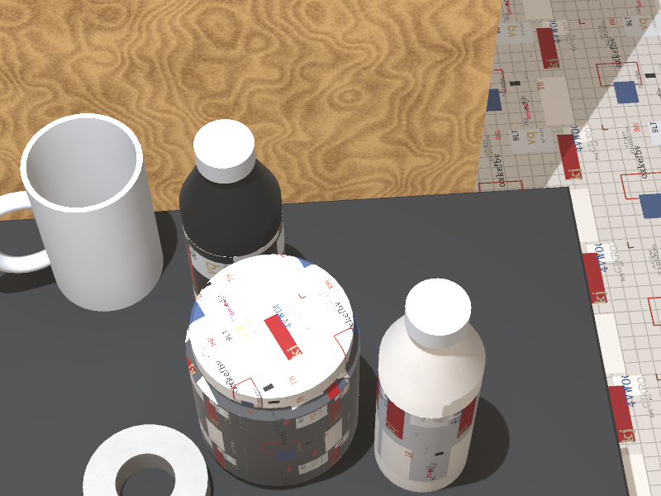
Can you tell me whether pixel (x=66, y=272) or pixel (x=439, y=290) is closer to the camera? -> pixel (x=439, y=290)
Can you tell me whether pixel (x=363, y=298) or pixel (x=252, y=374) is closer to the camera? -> pixel (x=252, y=374)
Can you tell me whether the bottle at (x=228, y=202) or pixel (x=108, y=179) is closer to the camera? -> the bottle at (x=228, y=202)
